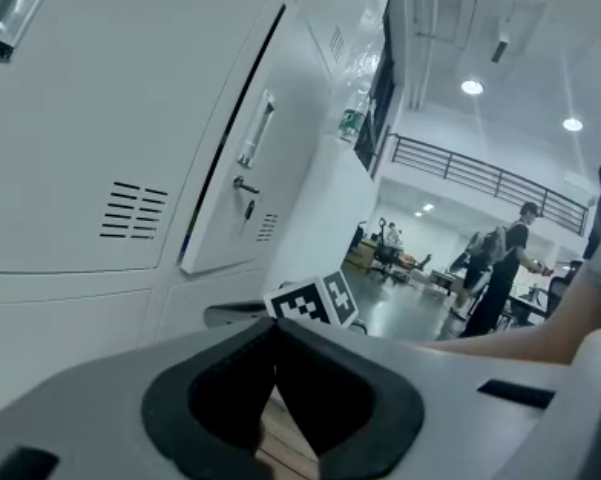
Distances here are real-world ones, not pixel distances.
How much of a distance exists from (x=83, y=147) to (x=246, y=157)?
0.661 ft

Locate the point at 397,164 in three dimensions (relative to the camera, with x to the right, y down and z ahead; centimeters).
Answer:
(218.5, -160.7, 480.9)

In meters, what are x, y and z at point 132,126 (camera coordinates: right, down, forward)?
(-0.156, -0.103, 0.165)

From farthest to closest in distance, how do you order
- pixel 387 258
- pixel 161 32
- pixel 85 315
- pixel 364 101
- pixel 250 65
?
pixel 387 258, pixel 364 101, pixel 250 65, pixel 85 315, pixel 161 32

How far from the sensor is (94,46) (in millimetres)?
99

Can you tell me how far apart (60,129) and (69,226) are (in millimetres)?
88

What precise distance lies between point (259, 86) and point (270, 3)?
129 millimetres

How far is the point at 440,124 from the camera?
15.475 ft

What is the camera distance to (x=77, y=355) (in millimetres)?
196

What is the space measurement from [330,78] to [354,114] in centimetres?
17.6

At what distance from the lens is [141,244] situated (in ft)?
0.766

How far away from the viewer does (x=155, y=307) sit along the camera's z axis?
0.292 m

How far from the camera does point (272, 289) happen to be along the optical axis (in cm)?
60.5

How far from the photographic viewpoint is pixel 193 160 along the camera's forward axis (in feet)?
0.817

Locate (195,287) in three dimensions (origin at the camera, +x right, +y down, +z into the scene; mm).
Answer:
(-169, 82, 355)

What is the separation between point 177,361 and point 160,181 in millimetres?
217

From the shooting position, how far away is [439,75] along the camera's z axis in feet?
13.399

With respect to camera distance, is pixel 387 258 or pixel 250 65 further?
pixel 387 258

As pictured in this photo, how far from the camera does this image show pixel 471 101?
14.043ft

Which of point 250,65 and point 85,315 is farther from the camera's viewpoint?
point 250,65

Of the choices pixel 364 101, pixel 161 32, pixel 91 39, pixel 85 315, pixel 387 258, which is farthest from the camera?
pixel 387 258

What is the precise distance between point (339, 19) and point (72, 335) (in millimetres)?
732

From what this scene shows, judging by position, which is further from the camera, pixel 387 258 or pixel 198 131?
pixel 387 258
